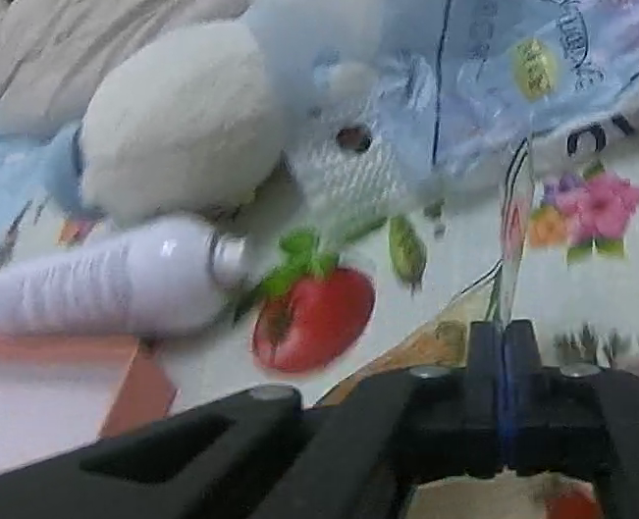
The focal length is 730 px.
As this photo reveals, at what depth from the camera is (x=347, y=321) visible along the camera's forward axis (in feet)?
1.12

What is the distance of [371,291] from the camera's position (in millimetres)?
347

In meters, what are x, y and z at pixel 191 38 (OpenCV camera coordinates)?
(-0.076, -0.122, 0.398)

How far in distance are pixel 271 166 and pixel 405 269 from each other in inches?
4.30

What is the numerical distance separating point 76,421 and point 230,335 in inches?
4.26

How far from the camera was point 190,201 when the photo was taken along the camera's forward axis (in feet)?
1.29

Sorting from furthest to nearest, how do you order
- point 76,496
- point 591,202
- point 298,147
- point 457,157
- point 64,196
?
point 64,196 → point 298,147 → point 457,157 → point 591,202 → point 76,496

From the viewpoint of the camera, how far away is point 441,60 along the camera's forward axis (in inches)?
15.18

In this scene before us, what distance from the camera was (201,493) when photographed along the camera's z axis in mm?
72

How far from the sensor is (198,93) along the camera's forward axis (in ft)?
1.25

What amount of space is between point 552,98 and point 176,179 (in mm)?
202

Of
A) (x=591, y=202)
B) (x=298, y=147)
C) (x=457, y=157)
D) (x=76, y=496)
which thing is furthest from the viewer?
(x=298, y=147)

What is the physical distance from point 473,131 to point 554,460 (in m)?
0.28

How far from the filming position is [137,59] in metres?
0.41

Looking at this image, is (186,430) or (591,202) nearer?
(186,430)

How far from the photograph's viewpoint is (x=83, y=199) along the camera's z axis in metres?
0.44

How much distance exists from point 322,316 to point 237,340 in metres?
0.05

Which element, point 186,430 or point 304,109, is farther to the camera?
point 304,109

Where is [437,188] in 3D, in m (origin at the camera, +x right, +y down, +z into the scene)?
(0.058, -0.035, 0.356)

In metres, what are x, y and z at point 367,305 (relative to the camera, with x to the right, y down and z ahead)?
(0.022, 0.022, 0.342)

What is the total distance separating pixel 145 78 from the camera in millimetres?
393

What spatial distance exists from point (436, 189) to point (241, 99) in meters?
0.12

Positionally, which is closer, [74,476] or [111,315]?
[74,476]
